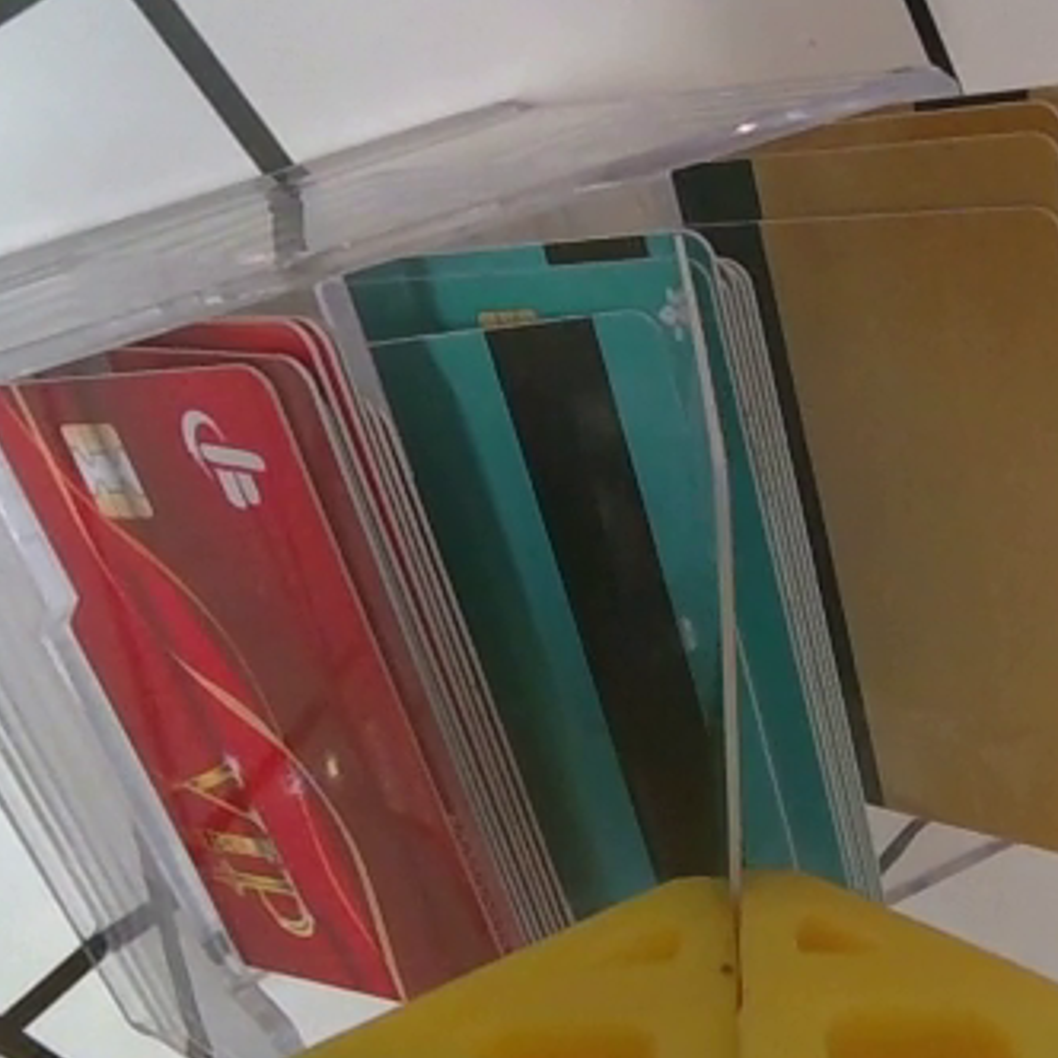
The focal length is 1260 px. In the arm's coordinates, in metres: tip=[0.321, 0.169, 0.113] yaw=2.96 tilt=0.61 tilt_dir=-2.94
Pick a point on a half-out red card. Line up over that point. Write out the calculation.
Half-out red card: pixel (224, 635)
Where the gripper would land: (491, 726)
Gap right in the picture ≈ -0.022 m
Gap up in the picture ≈ 0.009 m
Picture right, in the arm's axes = (cos(yaw), sin(yaw)) = (cos(2.96), sin(2.96)) = (-0.984, 0.181)
Picture up, in the arm's axes = (-sin(yaw), cos(yaw)) = (-0.181, -0.984)
Move = gap right × picture right + gap up × picture up = -0.022 × (-0.984, 0.181) + 0.009 × (-0.181, -0.984) = (0.020, -0.013) m
New position = tip + move = (0.321, 0.169) + (0.020, -0.013) = (0.341, 0.156) m
Distance to move = √(0.020² + (-0.013)²) = 0.024 m
Lined up to begin with (within 0.02 m)? 0.024 ≥ 0.02, so no
